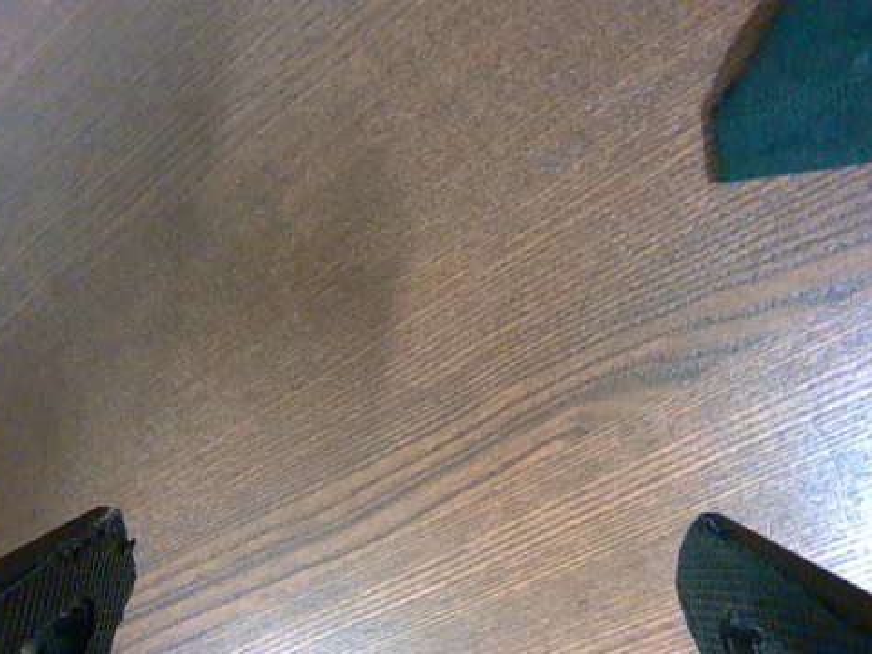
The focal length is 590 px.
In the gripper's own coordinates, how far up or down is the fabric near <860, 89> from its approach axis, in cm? 6.2 centimeters up
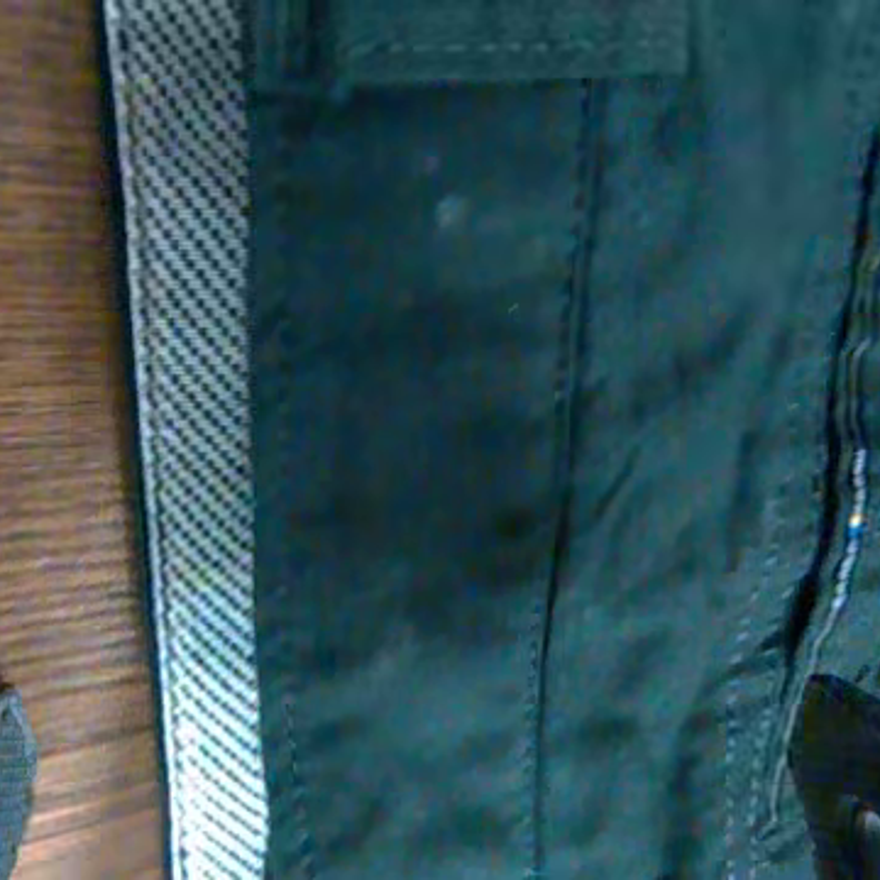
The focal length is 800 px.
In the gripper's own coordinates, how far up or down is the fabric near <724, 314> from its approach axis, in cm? 3.0 centimeters up
